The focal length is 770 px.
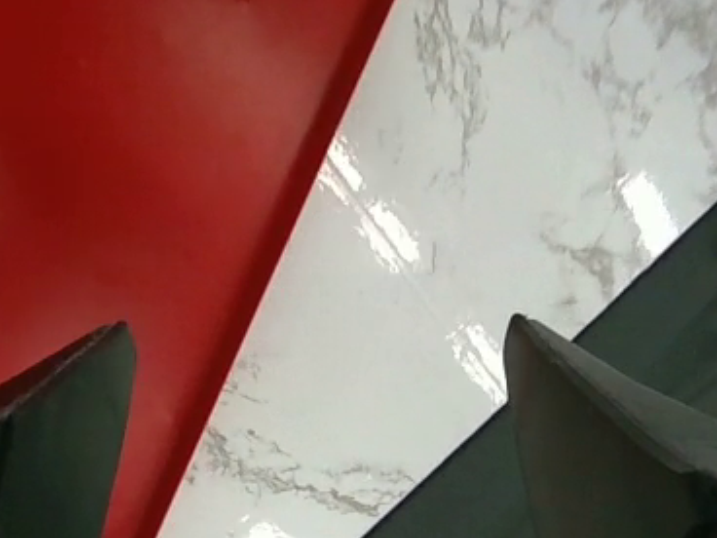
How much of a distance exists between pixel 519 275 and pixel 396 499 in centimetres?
10.9

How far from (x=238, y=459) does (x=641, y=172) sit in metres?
0.21

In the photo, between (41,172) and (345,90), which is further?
(345,90)

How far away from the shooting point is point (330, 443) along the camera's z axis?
1.015 feet

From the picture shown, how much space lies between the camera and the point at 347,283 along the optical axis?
292mm

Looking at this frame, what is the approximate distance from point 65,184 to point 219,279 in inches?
2.42

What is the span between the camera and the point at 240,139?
257mm

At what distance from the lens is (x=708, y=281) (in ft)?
1.20

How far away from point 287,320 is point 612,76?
166 millimetres

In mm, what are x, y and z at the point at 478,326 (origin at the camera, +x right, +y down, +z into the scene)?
(50, 24, 322)

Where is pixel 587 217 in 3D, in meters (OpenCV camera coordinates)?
(0.097, -0.022, 0.329)

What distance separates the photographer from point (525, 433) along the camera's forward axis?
5.08 inches

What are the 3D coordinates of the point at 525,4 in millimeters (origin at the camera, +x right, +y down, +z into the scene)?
(63, -100, 289)

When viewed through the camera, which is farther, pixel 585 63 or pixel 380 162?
pixel 585 63

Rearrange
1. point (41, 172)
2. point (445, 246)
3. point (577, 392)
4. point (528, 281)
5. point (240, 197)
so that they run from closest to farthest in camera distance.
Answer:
1. point (577, 392)
2. point (41, 172)
3. point (240, 197)
4. point (445, 246)
5. point (528, 281)

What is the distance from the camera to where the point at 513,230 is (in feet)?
1.04

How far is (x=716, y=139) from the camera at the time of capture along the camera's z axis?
346mm

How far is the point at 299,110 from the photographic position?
262mm

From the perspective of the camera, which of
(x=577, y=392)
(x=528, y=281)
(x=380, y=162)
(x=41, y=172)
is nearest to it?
(x=577, y=392)

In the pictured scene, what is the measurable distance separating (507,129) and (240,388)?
0.14m

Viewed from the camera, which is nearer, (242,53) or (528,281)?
(242,53)

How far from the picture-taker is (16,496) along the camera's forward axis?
87mm

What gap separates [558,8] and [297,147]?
0.12m
